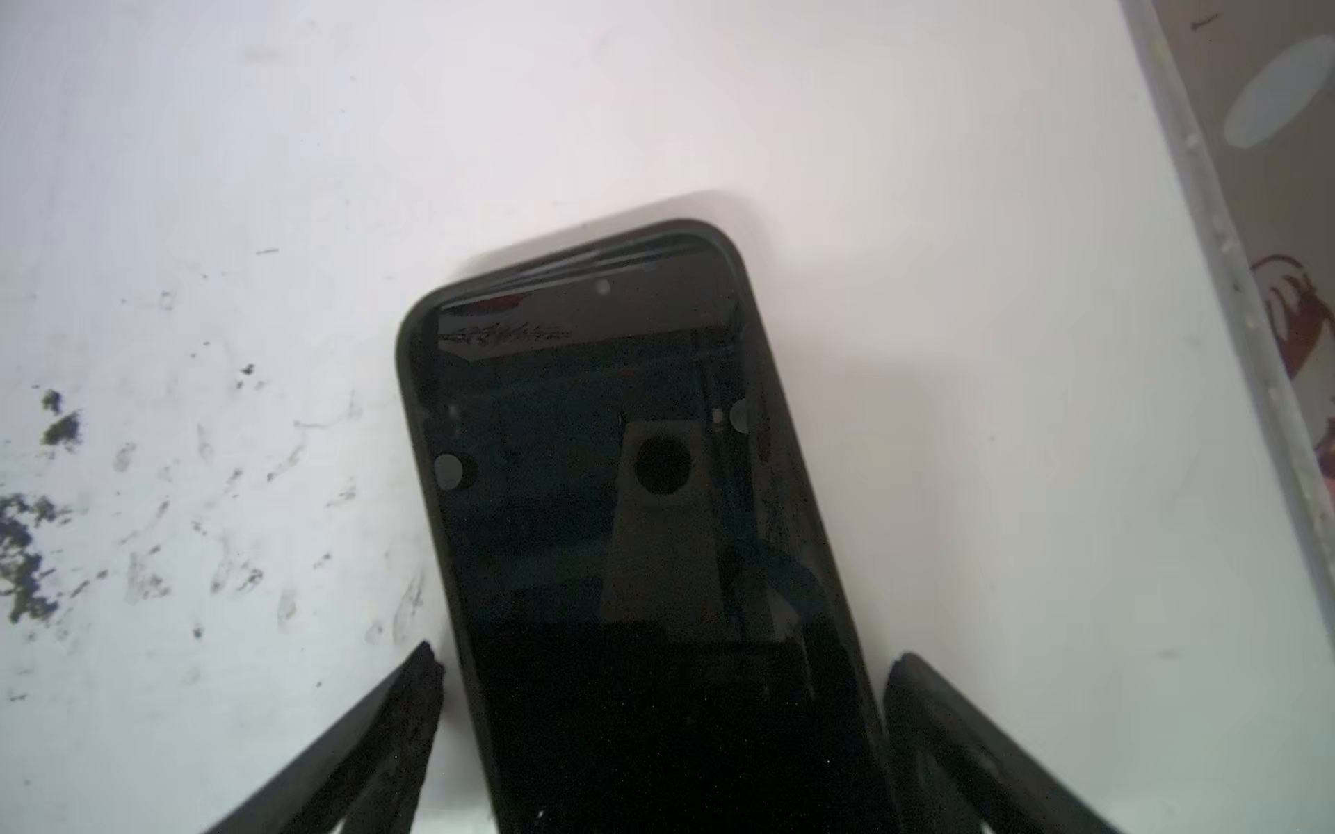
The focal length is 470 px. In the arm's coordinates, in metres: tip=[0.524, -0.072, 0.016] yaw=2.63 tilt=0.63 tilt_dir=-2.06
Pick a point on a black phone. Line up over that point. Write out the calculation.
Black phone: pixel (665, 675)
Where the gripper would land: (660, 677)
Error right in the image ≈ 0.001 m
Error up in the image ≈ 0.002 m
Image right, in the arm's axes = (cos(yaw), sin(yaw)) = (cos(2.63), sin(2.63)) = (-0.872, 0.490)
Image up, in the arm's axes = (-sin(yaw), cos(yaw)) = (-0.490, -0.872)
Move = error right × image right + error up × image up = 0.001 × (-0.872, 0.490) + 0.002 × (-0.490, -0.872) = (-0.002, -0.001) m
Target = tip + move = (0.524, -0.072) + (-0.002, -0.001) = (0.522, -0.073) m
Distance to move = √((-0.002)² + (-0.001)²) = 0.002 m
Lined up already (within 0.02 m)? 0.002 < 0.02, so yes
